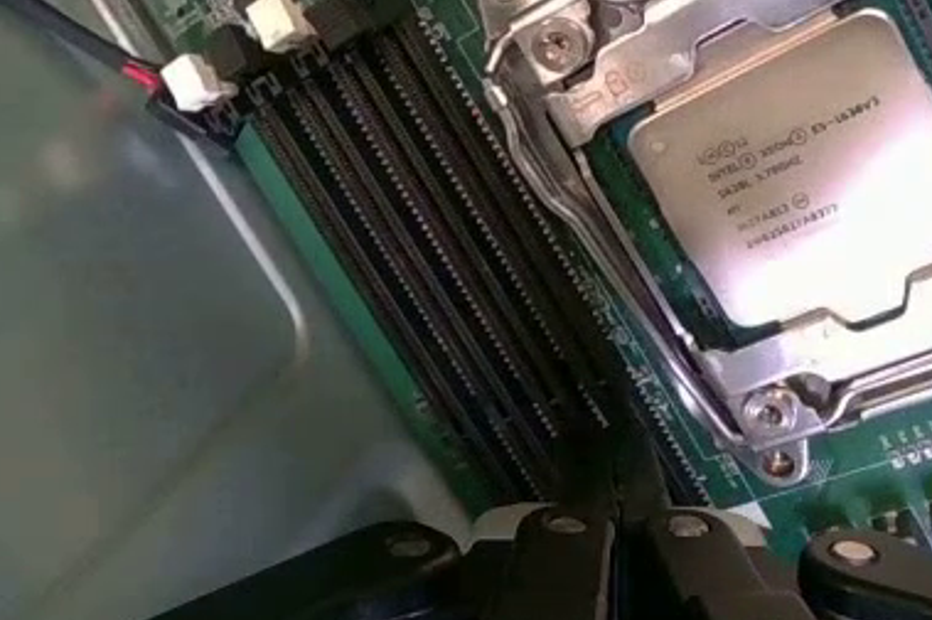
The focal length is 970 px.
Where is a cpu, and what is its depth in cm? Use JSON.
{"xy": [827, 195], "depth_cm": 14.4}
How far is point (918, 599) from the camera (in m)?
0.095
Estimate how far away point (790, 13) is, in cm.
13.7
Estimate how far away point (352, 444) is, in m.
0.182
